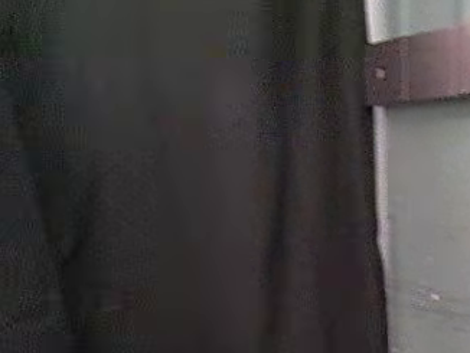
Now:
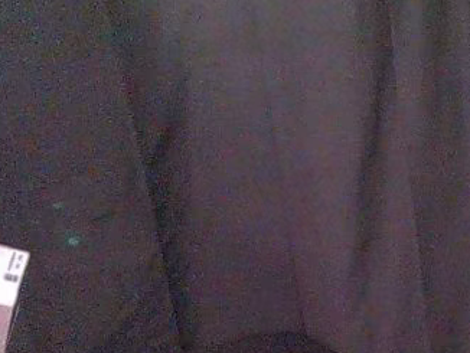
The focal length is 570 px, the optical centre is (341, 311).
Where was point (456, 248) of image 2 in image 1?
[355, 330]
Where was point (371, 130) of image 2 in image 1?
[275, 225]
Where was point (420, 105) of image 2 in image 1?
[319, 204]
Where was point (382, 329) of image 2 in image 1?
out of view
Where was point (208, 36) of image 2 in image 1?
[118, 145]
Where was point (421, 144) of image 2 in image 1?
[321, 238]
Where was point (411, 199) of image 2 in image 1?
[313, 286]
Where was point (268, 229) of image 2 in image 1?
[178, 317]
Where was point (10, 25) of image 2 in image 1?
out of view
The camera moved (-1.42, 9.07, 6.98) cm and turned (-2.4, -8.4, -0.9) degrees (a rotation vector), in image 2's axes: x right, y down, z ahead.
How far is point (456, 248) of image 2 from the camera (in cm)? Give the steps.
Same point in image 1: (355, 330)
Lens distortion: small
Corrected for the turn = (355, 330) rotated by (2.4, 8.4, 0.9) degrees = (439, 307)
Disparity in y = 307 − 248 = 59 px
Pixels from centre = 307 − 311 = -4 px
Depth = (focal length × move down − pixels from centre × move ahead) ÷ disparity = (570 × 9.07 − (-4) × 6.98) ÷ 59 = (5169.9 − (-27.92)) ÷ 59 = 5197.82 ÷ 59 = 88.1 cm
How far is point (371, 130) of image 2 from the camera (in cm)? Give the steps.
Same point in image 1: (275, 225)
Lens distortion: small
Corrected for the turn = (275, 225) rotated by (2.4, 8.4, 0.9) degrees = (360, 201)
Disparity in y = 201 − 130 = 71 px
Pixels from centre = 201 − 311 = -110 px
Depth = (focal length × move down − pixels from centre × move ahead) ÷ disparity = (570 × 9.07 − (-110) × 6.98) ÷ 71 = (5169.9 − (-767.8)) ÷ 71 = 5937.7 ÷ 71 = 83.6 cm
